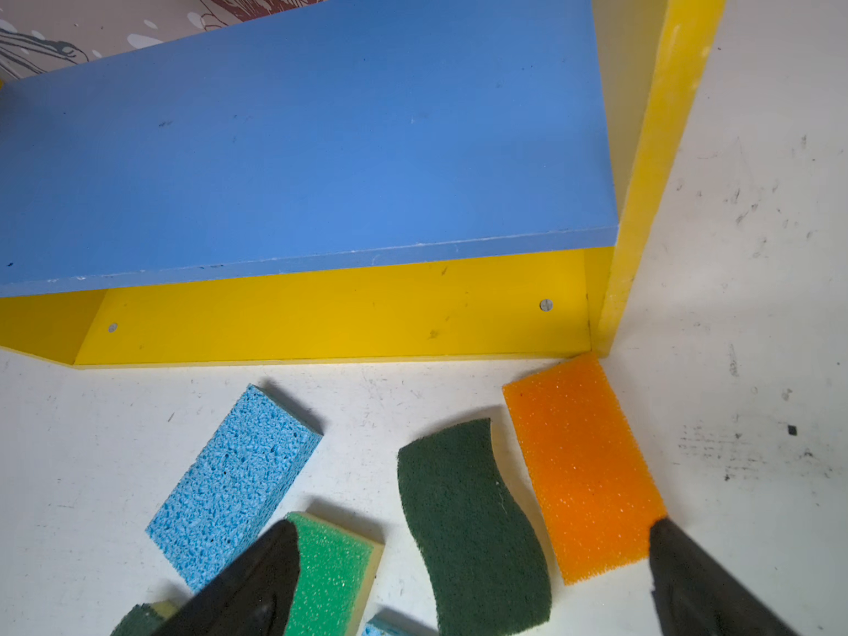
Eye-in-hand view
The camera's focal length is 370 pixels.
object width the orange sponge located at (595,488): 0.07 metres.
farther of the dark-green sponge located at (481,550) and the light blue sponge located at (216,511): The light blue sponge.
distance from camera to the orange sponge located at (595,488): 0.22 metres.
